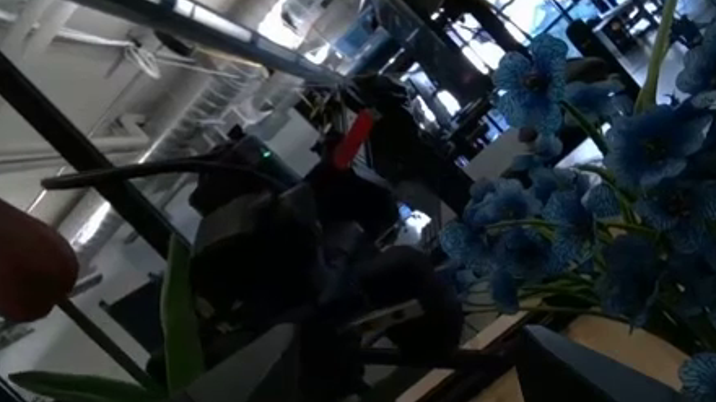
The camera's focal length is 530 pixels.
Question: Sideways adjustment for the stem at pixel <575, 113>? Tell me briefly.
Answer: About 71 mm to the right.

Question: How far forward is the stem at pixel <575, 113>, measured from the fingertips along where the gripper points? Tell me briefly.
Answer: Close to 116 mm.

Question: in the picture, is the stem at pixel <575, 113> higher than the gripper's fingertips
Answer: Yes.

